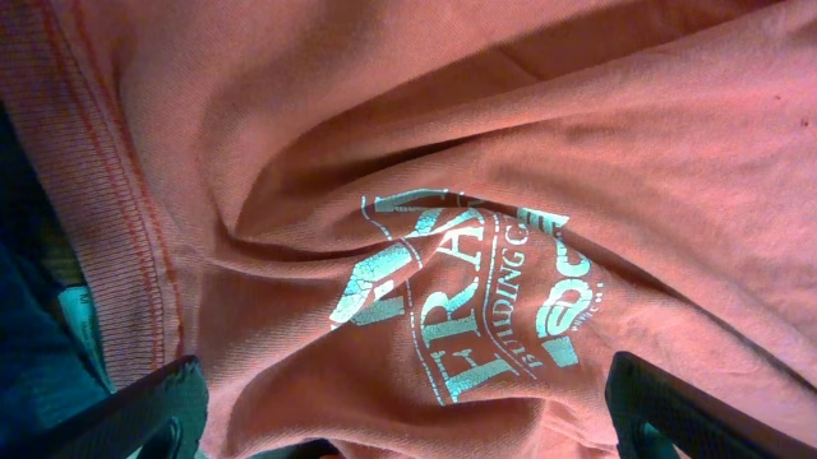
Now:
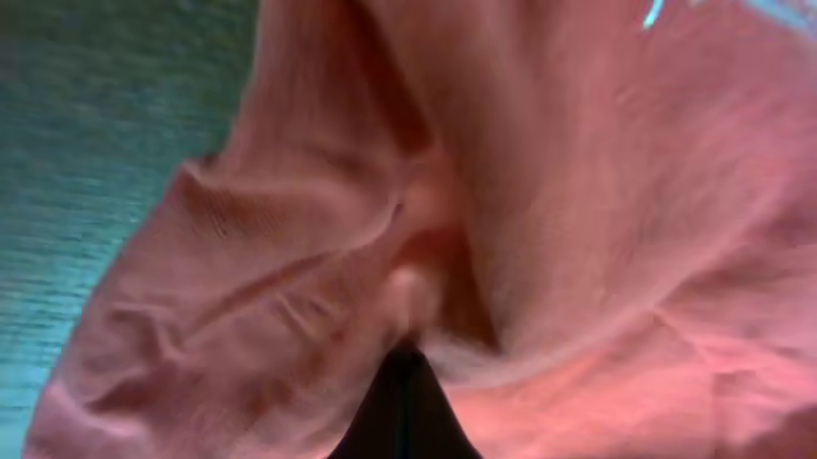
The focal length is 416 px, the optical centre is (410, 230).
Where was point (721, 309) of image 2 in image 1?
out of view
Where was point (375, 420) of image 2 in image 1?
on the gripper
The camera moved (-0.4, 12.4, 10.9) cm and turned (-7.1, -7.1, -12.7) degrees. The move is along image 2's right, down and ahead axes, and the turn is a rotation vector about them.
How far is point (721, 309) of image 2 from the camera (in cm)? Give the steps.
Same point in image 1: out of view, so can't triangulate
Depth ≈ 10.2 cm
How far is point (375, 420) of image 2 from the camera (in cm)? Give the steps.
Same point in image 1: it moves with the camera, so can't triangulate
Depth ≈ 6.5 cm
